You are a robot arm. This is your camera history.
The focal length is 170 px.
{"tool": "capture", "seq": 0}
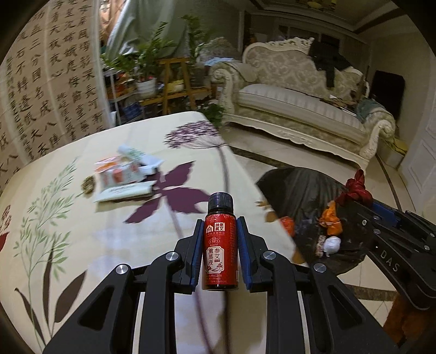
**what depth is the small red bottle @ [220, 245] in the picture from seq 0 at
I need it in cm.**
The small red bottle @ [220, 245] in the picture from seq 0 sits about 9.6cm away.

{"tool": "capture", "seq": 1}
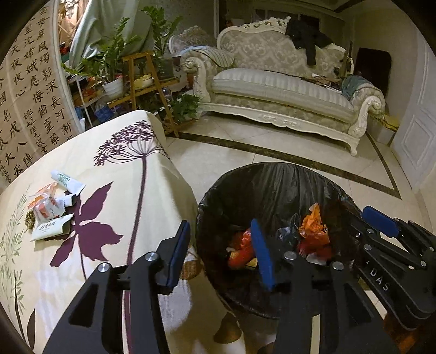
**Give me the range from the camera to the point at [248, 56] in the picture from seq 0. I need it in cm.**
Roughly 166.8cm.

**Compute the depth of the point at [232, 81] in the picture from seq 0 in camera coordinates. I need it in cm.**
133.6cm.

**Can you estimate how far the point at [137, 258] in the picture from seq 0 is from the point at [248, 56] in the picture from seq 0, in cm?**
The distance is about 232.3cm.

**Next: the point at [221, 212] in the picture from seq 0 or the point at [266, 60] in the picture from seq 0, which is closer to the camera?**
The point at [221, 212] in the picture from seq 0 is in front.

